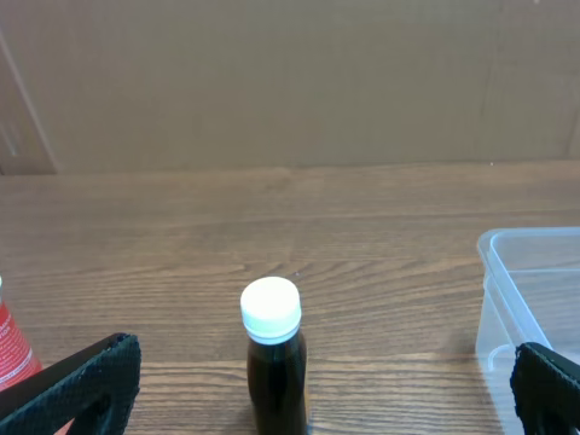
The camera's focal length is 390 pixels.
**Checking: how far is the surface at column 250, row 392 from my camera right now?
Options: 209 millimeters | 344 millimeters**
209 millimeters

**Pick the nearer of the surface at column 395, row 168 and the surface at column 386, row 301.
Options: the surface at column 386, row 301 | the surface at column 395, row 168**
the surface at column 386, row 301

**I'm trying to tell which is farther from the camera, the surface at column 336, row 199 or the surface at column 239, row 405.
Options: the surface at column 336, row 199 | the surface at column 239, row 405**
the surface at column 336, row 199

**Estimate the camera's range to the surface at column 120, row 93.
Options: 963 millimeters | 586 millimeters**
586 millimeters

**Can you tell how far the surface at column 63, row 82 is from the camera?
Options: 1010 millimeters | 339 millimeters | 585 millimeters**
585 millimeters

